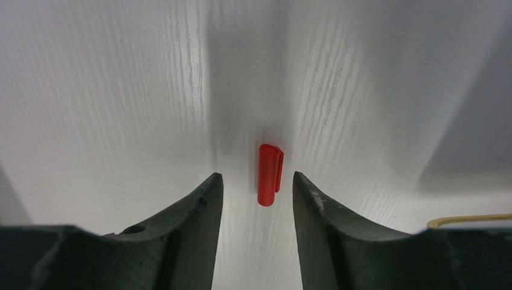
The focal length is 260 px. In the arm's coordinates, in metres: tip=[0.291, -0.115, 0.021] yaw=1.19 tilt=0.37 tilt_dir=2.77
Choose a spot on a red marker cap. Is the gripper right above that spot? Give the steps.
Red marker cap: at (271, 153)
Going straight down, the gripper lands at: (257, 169)
Offset right in the image ≈ 0.009 m
Offset up in the image ≈ 0.012 m
Image right, in the arm's axes = (cos(yaw), sin(yaw)) = (cos(1.19), sin(1.19)) = (0.372, 0.928)
Image up, in the arm's axes = (-sin(yaw), cos(yaw)) = (-0.928, 0.372)
Move = offset right * image right + offset up * image up = 0.009 * (0.372, 0.928) + 0.012 * (-0.928, 0.372) = (-0.008, 0.013) m
New position = tip + move = (0.291, -0.115) + (-0.008, 0.013) = (0.283, -0.102) m
Distance to move = sqrt((-0.008)^2 + 0.013^2) = 0.015 m
Lined up (within 0.02 m)? 0.015 < 0.02, so yes
